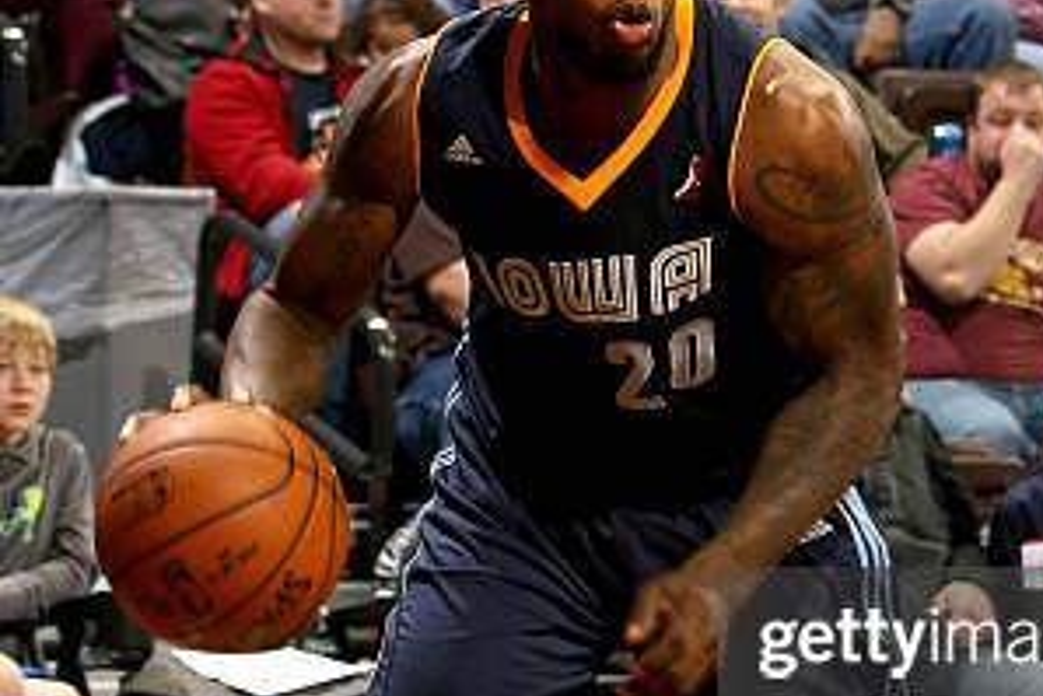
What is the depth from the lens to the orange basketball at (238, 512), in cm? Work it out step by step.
Edge pixels: (95, 527), (351, 527)
True size across the line of sight ~ 28.8 cm
Size in pixels = 351 - 95 = 256 px
Focal length ~ 3830 px
Depth = focal length * true size / size in pixels = 3830 * 28.8 / 256 = 430.9 cm
